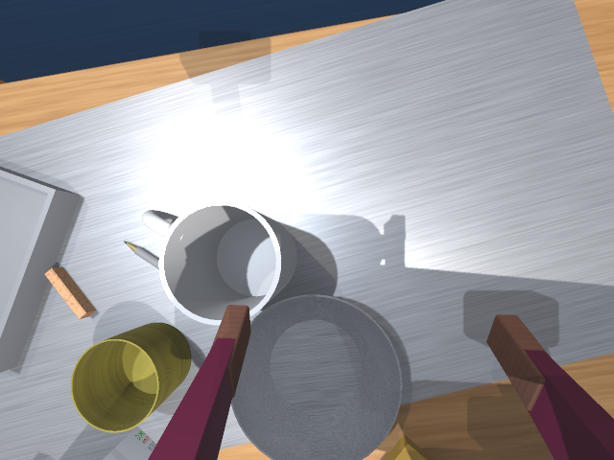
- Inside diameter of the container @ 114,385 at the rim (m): 0.062
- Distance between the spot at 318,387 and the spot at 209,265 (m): 0.135
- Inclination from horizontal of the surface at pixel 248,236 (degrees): 0
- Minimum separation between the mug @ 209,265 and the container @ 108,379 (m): 0.055
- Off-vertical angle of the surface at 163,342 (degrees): 1
